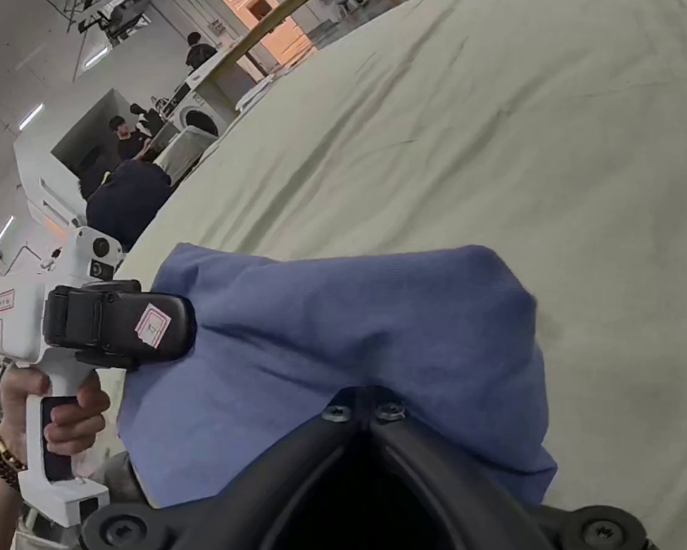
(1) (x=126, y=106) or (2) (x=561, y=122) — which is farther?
(1) (x=126, y=106)

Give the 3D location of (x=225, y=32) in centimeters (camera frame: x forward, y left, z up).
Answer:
(634.4, 281.4, 542.8)

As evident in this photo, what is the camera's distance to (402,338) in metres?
0.113

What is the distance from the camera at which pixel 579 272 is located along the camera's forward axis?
0.390 ft

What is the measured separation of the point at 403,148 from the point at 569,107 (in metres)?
0.131

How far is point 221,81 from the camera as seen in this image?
2.359 m

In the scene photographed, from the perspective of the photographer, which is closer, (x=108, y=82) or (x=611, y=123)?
(x=611, y=123)

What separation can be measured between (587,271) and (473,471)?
0.312 ft

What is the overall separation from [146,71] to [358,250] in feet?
26.854

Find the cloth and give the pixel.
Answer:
(350,325)

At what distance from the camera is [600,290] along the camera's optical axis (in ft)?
0.359

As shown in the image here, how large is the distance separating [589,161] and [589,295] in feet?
0.253

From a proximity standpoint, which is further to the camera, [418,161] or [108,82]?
[108,82]

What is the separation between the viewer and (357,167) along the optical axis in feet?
0.953

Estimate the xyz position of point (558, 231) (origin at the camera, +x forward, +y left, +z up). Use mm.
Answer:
(135, -96, 18)

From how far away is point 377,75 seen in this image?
1.391 ft

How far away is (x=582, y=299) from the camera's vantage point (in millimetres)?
113

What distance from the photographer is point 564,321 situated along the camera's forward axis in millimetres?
114
